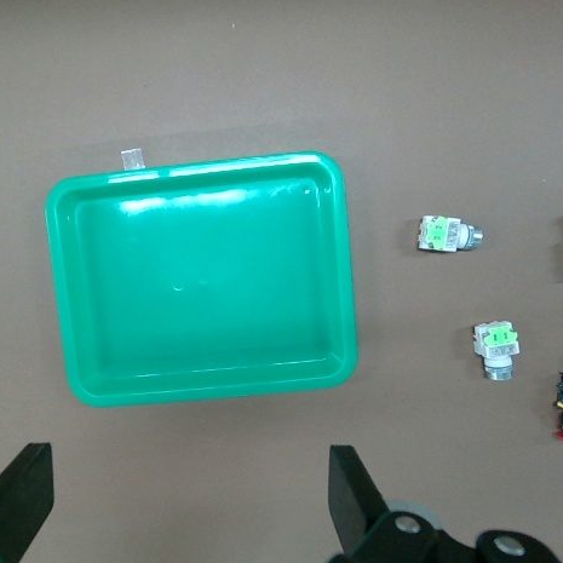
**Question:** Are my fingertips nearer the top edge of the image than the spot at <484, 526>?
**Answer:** Yes.

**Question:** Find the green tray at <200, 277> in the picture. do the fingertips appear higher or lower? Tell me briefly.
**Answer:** The fingertips are lower in the picture.

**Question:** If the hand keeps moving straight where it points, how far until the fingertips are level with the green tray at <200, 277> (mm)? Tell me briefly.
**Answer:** Roughly 395 mm.

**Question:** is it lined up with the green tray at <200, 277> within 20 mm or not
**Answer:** no

